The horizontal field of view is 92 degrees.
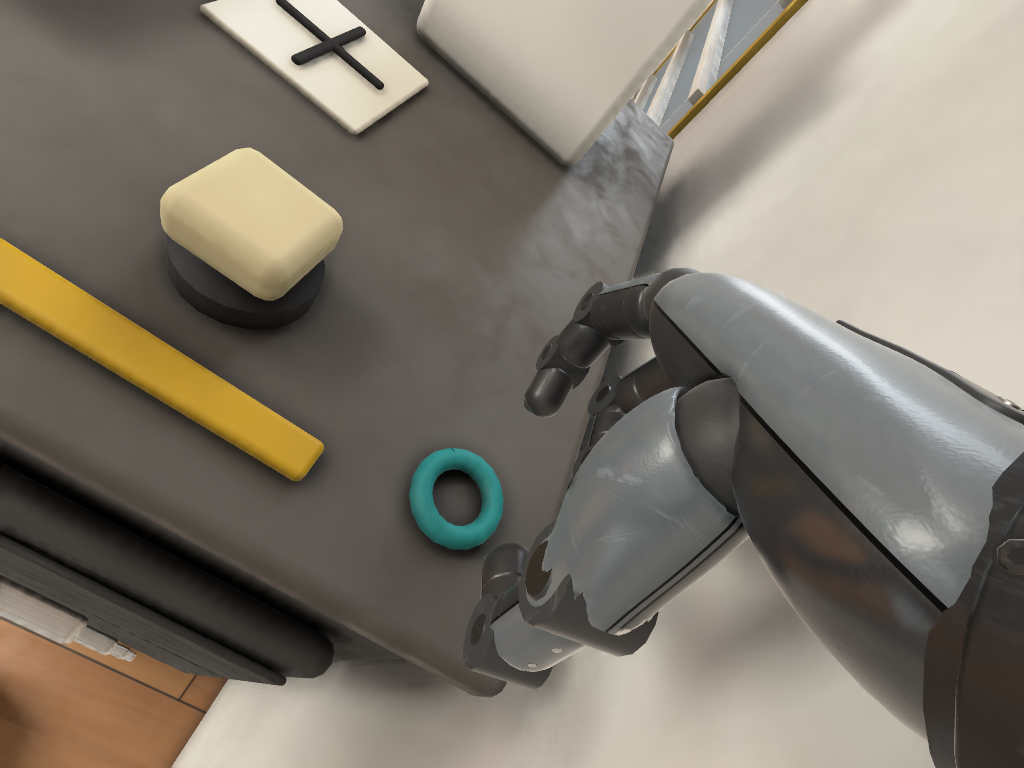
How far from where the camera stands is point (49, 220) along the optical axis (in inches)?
7.28

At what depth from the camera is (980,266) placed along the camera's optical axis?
0.585 feet

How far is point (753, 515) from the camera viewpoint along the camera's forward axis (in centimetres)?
7.0

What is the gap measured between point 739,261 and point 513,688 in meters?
0.297

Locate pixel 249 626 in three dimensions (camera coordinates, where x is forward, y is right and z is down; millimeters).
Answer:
(236, -126, 116)

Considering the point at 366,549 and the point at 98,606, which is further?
the point at 98,606

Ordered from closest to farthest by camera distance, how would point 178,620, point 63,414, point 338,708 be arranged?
point 63,414
point 178,620
point 338,708

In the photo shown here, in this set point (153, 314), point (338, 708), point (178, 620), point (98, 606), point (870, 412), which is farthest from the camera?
point (338, 708)

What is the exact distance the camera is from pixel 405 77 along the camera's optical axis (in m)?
0.337

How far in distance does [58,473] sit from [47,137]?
14.2 cm

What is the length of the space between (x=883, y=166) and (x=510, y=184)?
0.733 ft

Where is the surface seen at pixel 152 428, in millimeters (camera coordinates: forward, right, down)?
(174, -127, 16)

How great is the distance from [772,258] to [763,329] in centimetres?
25.4

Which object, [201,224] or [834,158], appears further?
[834,158]

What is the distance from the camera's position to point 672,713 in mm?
171

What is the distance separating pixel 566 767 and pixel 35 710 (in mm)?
1413

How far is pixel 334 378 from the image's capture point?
0.718 ft

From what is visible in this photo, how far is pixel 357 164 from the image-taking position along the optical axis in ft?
0.931

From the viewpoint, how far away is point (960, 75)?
25.8cm

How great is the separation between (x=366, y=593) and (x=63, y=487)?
0.567 ft

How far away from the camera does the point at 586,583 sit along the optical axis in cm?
9.5

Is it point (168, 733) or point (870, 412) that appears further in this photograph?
point (168, 733)

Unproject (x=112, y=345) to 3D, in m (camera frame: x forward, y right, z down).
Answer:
(0.171, -0.139, -0.013)
